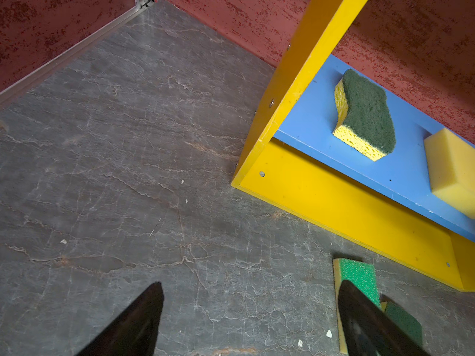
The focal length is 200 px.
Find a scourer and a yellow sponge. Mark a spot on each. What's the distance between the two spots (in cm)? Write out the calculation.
Scourer: pixel (364, 128), depth ≈ 22.9 cm
Yellow sponge: pixel (460, 181), depth ≈ 24.1 cm
Difference in the image plane ≈ 13.3 cm
Depth difference = 24.1 - 22.9 = 1.2 cm
Total distance = √(difference in the image plane² + depth difference²) = √(13.3² + 1.2²) = 13.4 cm
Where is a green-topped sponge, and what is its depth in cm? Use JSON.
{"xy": [358, 271], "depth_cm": 32.0}
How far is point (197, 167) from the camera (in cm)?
32.1
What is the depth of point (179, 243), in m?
0.266
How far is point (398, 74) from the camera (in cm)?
46.5
